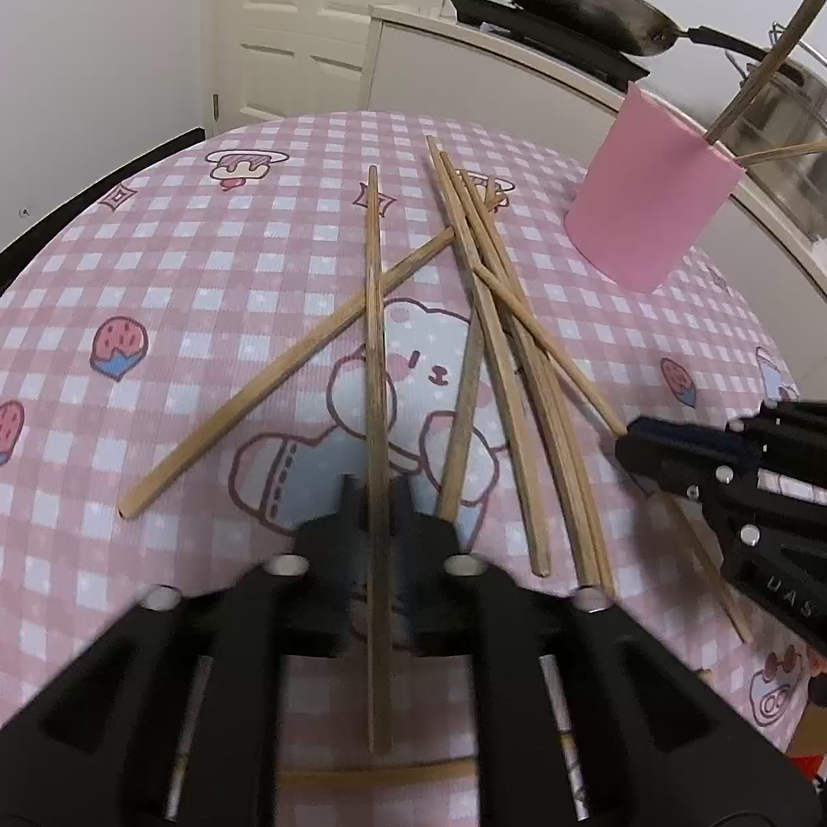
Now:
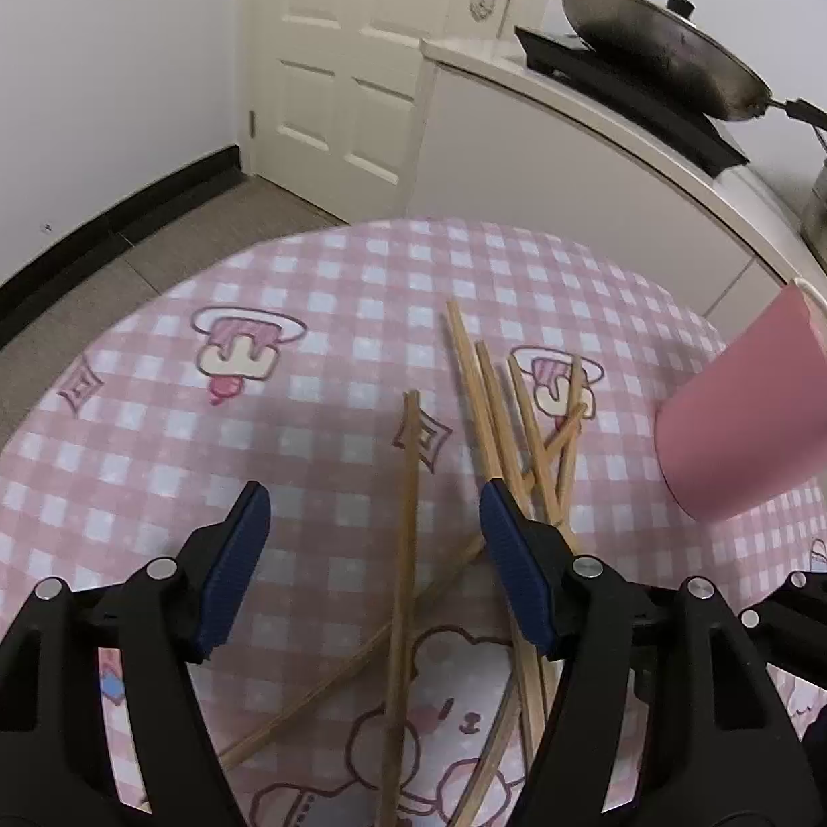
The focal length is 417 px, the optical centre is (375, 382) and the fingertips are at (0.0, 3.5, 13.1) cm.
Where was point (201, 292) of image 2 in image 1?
[210, 145]
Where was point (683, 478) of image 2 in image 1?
[589, 246]
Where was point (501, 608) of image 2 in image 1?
[446, 290]
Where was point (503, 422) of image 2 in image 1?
[440, 181]
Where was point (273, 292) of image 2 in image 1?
[264, 142]
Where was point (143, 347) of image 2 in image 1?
[169, 172]
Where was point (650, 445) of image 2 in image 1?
[561, 228]
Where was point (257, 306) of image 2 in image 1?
[253, 148]
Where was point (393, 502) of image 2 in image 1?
[356, 229]
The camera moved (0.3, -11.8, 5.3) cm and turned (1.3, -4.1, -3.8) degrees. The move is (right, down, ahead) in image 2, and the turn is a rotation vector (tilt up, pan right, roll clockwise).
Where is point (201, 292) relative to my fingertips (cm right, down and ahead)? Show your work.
Match in image 1: (210, 145)
Lens distortion: too large to triangulate
Depth by eye ~ 19.2 cm
Right of the camera ~ -8.7 cm
Down from the camera ~ -4.5 cm
Offset = (right, down, depth) - fingertips = (-8.7, -4.5, 19.2) - (0.0, 3.5, 13.1) = (-8.7, -8.0, 6.1) cm
Is that point where the fingertips would close? no
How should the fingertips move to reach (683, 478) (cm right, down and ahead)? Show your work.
Match in image 1: (589, 246)
Lens distortion: too large to triangulate
Depth by eye ~ 15.7 cm
Right of the camera ~ 15.0 cm
Down from the camera ~ 4.7 cm
Offset = (right, down, depth) - fingertips = (15.0, 4.7, 15.7) - (0.0, 3.5, 13.1) = (15.0, 1.2, 2.6) cm
Is that point where the fingertips would close? no
